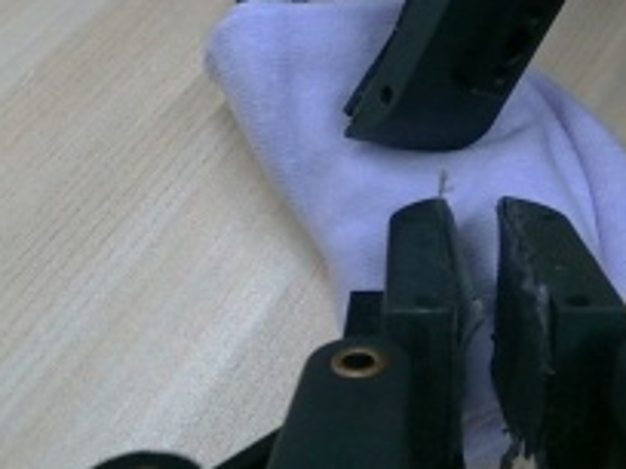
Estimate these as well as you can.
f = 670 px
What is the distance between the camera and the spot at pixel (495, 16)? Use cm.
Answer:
10.6 cm.
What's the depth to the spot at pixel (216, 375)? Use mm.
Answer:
128 mm.
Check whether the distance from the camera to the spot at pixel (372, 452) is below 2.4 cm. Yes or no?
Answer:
No.
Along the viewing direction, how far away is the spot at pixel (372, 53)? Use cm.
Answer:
11.3 cm.
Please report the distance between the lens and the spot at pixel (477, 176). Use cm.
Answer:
11.0 cm.
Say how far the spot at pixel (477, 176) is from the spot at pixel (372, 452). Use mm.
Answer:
64 mm.
